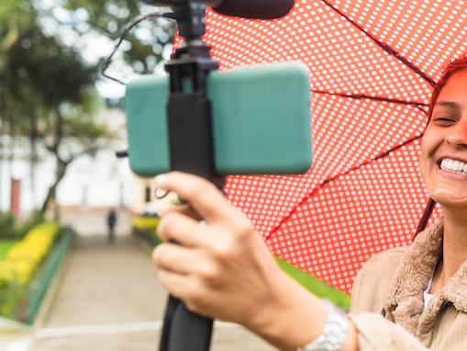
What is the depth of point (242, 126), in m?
0.984
